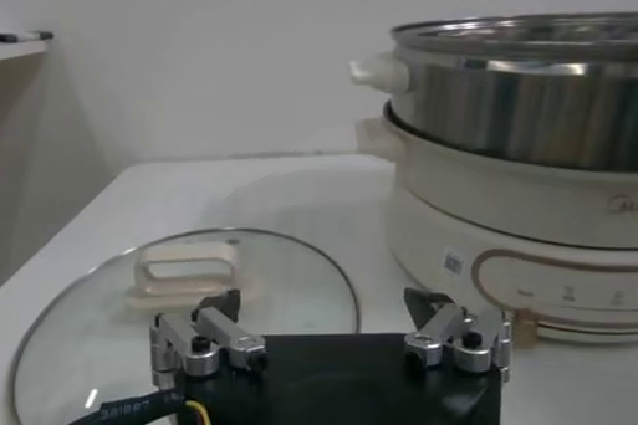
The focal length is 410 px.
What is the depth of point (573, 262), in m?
0.275
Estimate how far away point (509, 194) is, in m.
0.278
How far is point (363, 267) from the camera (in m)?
0.416
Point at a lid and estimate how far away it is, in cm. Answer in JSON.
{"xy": [81, 367], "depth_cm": 31.6}
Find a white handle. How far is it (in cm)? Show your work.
Pixel: (377, 71)
Opposite edges: (350, 73), (409, 73)
Apparent size = 409 - 350 = 59 px
True size ≈ 4.8 cm
Distance from the camera = focal length * true size / apparent size = 410 * 4.8 / 59 = 33.4 cm
